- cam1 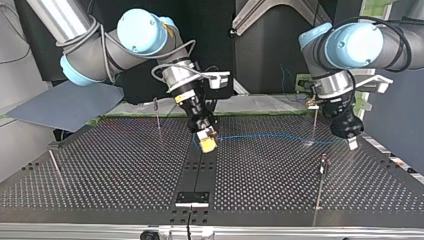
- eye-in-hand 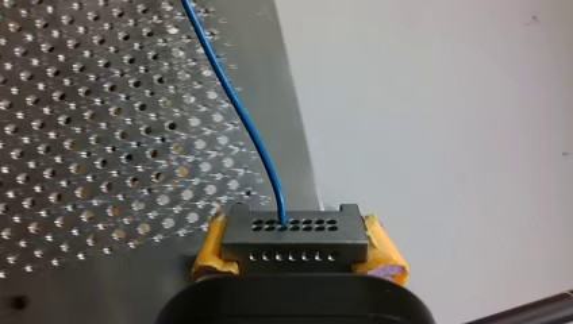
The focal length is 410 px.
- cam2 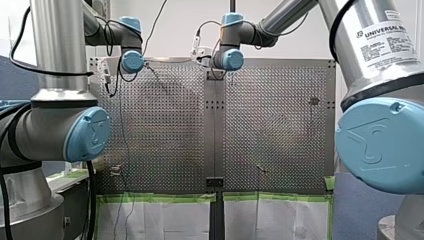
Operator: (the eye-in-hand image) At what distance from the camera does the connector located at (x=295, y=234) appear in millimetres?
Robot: 122 mm
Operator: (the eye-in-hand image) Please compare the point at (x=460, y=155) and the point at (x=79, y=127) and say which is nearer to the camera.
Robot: the point at (x=79, y=127)
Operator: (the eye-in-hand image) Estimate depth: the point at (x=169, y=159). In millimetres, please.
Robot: 344 mm
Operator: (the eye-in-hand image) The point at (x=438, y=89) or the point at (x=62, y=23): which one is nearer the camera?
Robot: the point at (x=62, y=23)
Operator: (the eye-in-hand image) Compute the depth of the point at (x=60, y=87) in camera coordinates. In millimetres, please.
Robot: 331 mm
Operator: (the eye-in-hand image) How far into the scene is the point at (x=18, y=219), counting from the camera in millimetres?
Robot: 326 mm
